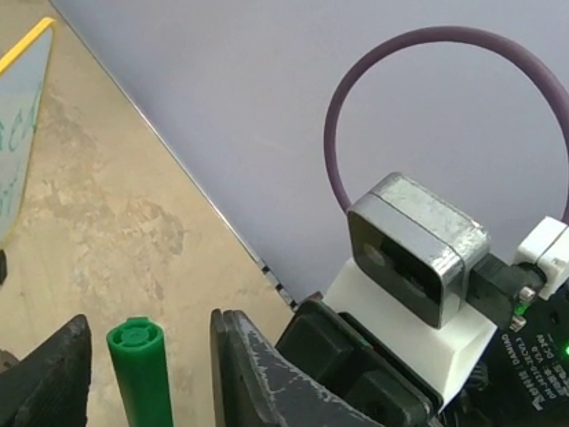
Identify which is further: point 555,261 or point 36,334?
point 36,334

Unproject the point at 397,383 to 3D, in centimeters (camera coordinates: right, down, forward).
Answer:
(3.8, 5.8, 20.9)

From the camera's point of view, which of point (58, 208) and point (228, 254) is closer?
point (58, 208)

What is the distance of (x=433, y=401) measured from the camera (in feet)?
0.70

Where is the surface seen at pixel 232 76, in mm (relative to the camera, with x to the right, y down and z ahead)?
(-69, -174, 756)

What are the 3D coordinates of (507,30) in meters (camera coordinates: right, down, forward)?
(0.217, -0.180, 0.626)

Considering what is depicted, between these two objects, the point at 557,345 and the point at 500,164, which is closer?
the point at 557,345

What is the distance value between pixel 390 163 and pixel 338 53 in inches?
5.54

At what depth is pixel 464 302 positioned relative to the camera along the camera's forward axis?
0.692ft

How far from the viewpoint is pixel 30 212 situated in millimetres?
548

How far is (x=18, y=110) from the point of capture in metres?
0.38

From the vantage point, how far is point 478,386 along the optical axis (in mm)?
273

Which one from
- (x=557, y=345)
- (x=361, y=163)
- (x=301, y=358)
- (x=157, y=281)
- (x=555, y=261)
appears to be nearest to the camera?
(x=555, y=261)

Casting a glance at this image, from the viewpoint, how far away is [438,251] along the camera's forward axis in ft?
0.63

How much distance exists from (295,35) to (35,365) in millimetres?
656

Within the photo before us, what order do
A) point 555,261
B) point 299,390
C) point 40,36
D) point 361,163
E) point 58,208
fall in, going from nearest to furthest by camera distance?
1. point 299,390
2. point 555,261
3. point 40,36
4. point 58,208
5. point 361,163

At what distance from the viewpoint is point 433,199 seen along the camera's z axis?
0.672 ft

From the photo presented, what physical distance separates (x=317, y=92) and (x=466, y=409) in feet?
1.65

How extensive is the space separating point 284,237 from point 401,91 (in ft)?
0.80

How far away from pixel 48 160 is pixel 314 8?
344 millimetres

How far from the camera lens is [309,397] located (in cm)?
9.3

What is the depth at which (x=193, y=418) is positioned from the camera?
563 mm

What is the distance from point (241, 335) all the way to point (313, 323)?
0.334ft
